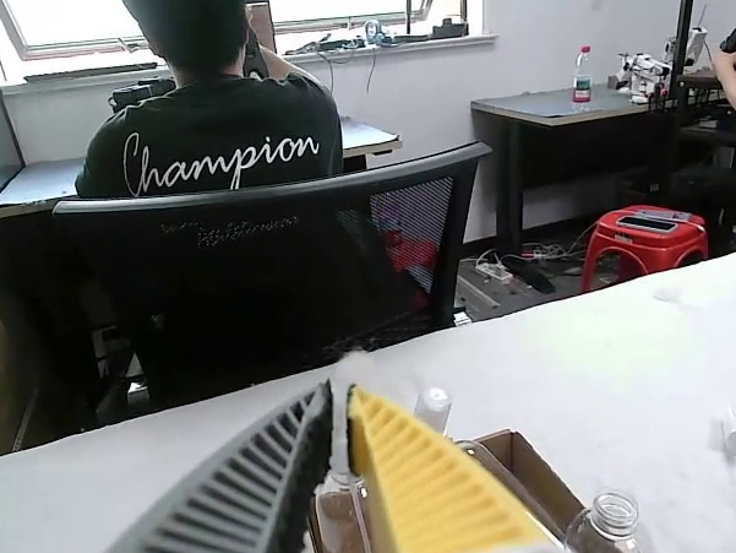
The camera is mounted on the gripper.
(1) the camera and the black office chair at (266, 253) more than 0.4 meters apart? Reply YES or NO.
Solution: YES
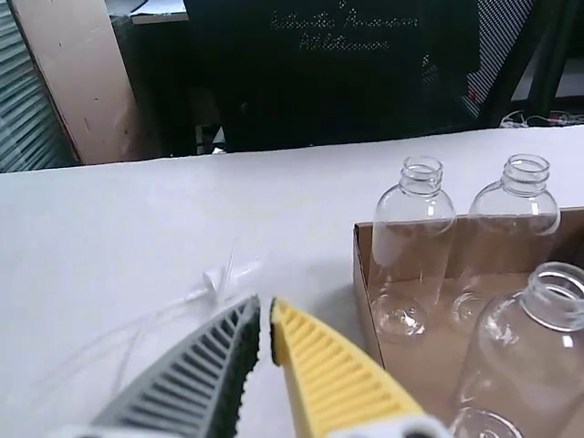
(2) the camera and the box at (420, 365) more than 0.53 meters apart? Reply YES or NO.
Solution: NO
